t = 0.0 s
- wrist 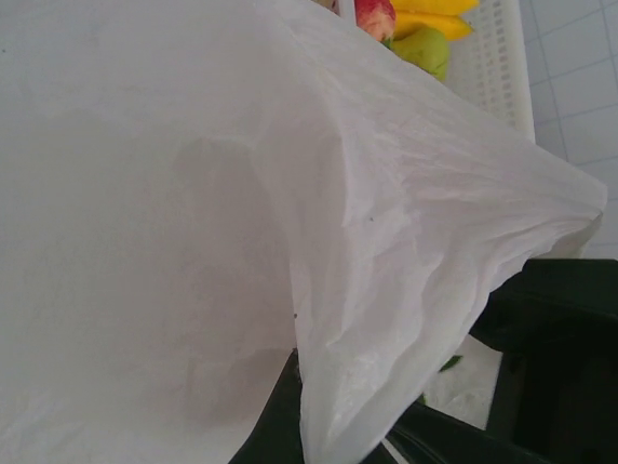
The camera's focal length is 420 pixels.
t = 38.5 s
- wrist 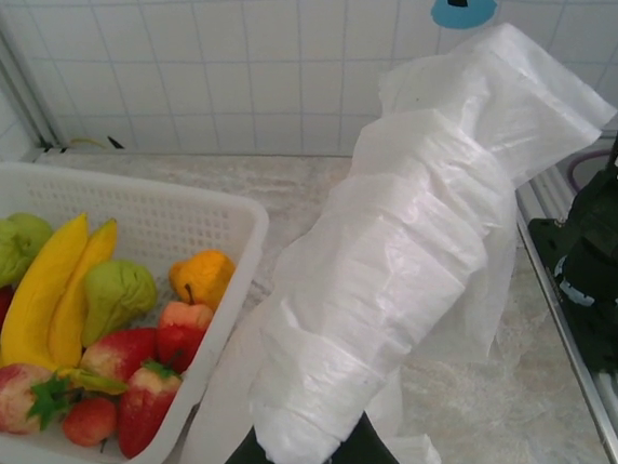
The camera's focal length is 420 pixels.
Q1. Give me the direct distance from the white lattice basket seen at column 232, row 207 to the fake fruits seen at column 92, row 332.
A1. Roughly 17.9 cm.

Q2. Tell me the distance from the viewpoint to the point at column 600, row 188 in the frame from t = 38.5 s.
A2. Roughly 37.3 cm.

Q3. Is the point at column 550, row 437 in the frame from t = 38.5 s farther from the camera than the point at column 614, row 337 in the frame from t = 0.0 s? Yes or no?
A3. Yes.

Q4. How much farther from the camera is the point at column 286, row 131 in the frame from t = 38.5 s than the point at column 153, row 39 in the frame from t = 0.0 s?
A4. 47.8 cm.

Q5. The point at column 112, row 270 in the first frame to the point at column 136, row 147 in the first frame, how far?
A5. Roughly 6.9 cm.

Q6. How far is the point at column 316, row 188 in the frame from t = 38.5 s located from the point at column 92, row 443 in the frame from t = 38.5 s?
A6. Roughly 38.9 cm.

